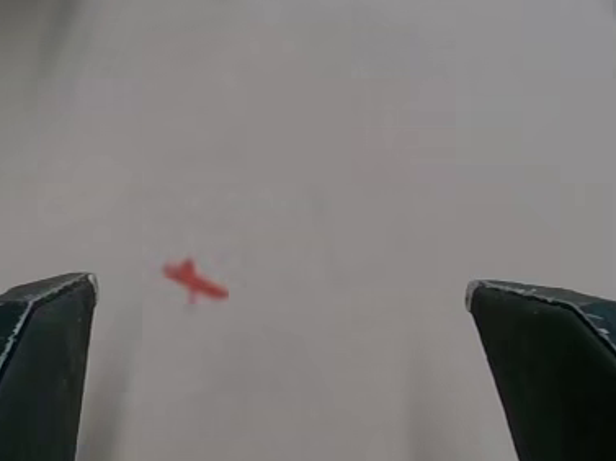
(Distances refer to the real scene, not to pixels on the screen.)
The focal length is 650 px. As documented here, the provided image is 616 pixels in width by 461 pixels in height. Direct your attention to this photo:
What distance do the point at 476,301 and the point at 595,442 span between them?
0.104 feet

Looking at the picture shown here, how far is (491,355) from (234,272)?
0.078 metres

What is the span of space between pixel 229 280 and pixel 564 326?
95 millimetres

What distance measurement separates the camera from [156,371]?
139 millimetres

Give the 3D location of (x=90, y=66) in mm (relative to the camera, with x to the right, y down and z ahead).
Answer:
(-62, -47, 180)

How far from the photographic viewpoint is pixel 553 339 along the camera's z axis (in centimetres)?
8.1

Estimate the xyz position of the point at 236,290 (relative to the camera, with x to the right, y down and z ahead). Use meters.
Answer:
(-0.018, 0.015, 0.159)

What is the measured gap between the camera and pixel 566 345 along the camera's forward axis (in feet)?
0.257

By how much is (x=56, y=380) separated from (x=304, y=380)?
0.081 metres

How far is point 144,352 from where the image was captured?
14.1 centimetres

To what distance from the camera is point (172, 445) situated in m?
0.131

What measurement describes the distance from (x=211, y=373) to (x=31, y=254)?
0.050 metres

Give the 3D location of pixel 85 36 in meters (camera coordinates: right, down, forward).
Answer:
(-0.065, -0.057, 0.185)

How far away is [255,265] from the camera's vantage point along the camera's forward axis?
165 millimetres

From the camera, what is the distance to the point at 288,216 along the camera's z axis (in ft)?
0.582

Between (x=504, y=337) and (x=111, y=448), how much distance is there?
8.0 centimetres

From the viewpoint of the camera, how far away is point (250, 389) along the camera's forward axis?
145mm

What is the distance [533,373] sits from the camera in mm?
86
